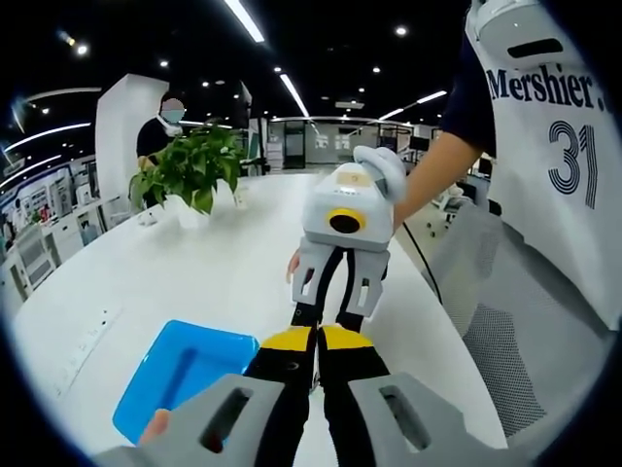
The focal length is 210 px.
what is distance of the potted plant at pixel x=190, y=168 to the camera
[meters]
0.465 m.
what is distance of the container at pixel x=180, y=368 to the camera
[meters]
0.171 m.
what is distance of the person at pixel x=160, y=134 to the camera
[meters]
0.936 m.
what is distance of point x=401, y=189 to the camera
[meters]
0.151 m.
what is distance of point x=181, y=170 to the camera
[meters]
0.459 m.
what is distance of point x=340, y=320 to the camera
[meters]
0.162 m.
